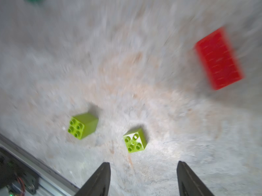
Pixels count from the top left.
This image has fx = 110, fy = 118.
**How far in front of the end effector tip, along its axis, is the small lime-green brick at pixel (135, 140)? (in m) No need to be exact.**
~0.08 m

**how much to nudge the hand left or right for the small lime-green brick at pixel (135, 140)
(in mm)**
left: 15 mm

